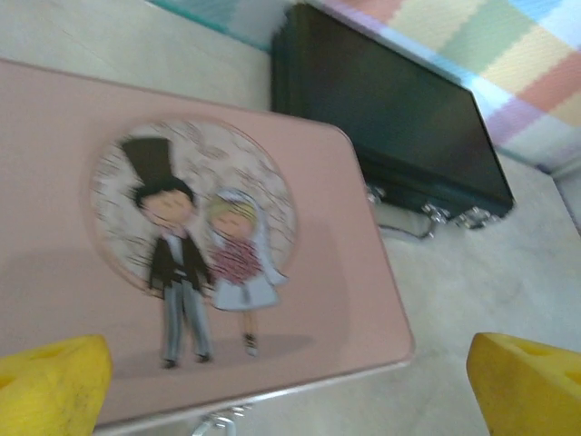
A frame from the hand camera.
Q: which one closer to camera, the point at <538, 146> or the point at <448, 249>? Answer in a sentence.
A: The point at <448, 249> is closer to the camera.
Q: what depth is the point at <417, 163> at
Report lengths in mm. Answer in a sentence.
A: It's 347 mm away.
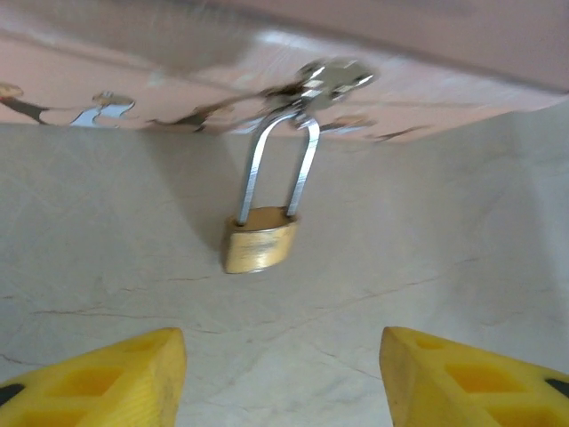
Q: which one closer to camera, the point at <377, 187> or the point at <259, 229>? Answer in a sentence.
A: The point at <259, 229> is closer to the camera.
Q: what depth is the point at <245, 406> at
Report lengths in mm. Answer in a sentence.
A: It's 153 mm away.
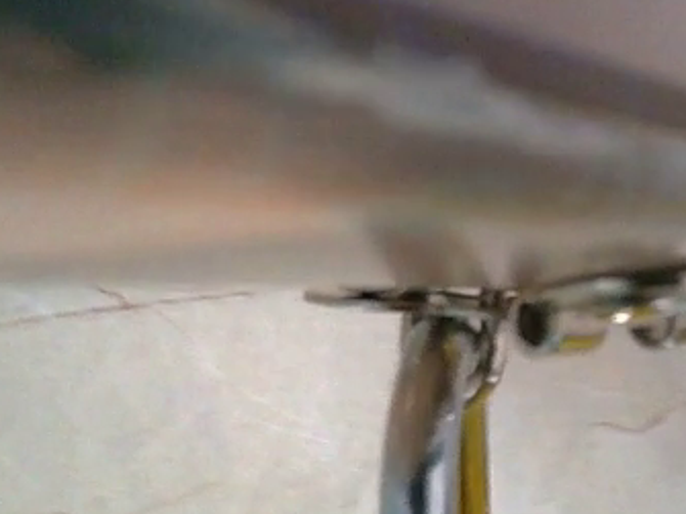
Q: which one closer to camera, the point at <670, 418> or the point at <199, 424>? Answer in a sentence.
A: The point at <199, 424> is closer to the camera.
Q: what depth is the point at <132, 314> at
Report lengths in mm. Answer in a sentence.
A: It's 109 mm away.
